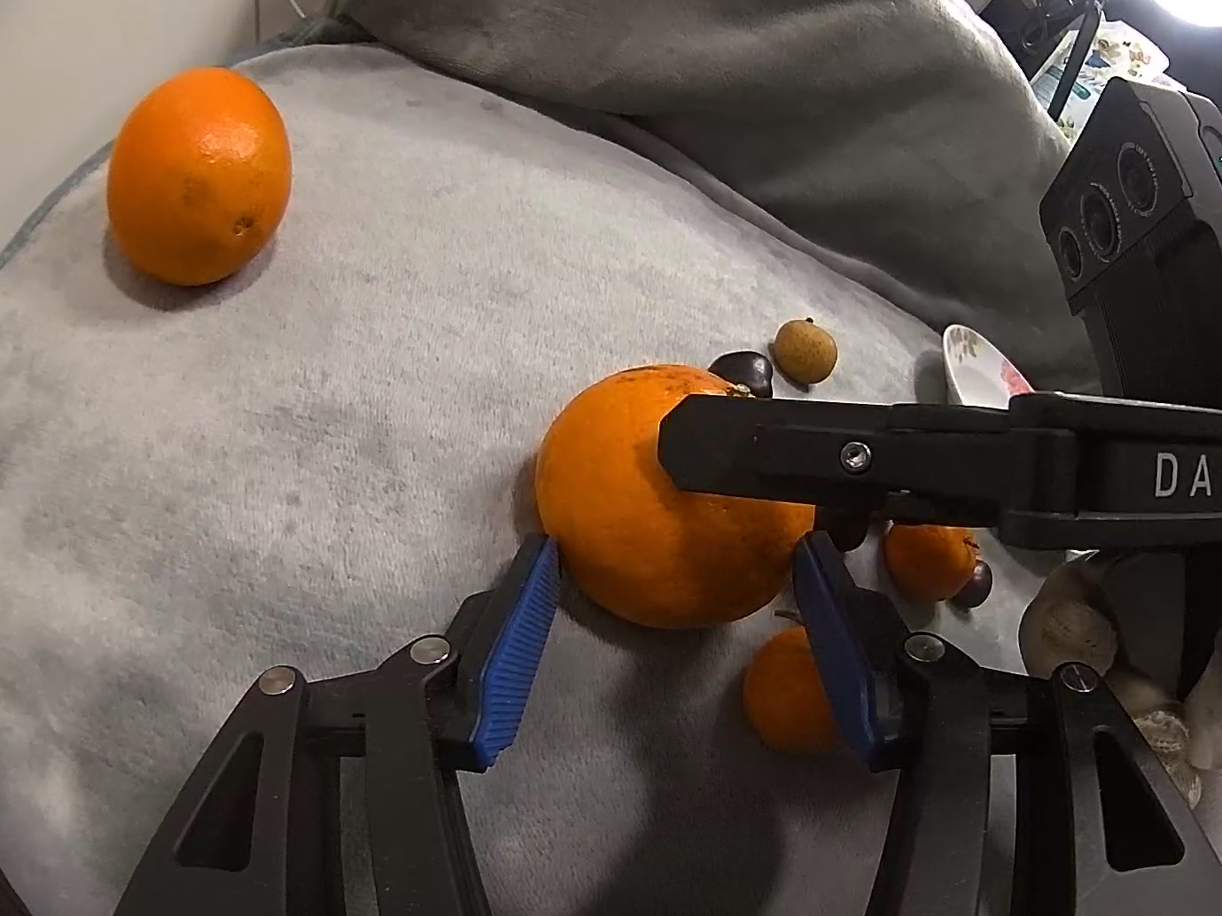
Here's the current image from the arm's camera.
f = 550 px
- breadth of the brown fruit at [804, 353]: 30 mm
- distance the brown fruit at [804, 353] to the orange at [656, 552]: 148 mm
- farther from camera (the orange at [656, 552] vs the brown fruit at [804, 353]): the brown fruit
